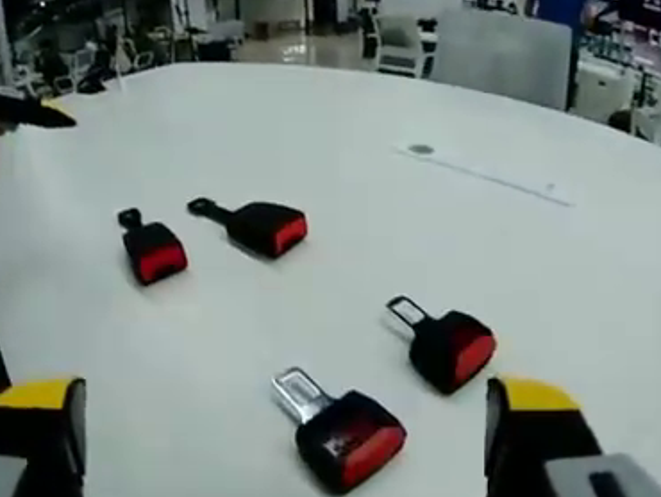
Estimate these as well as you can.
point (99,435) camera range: 187 mm
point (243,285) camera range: 317 mm
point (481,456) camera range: 191 mm
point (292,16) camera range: 5402 mm
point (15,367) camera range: 213 mm
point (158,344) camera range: 257 mm
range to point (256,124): 691 mm
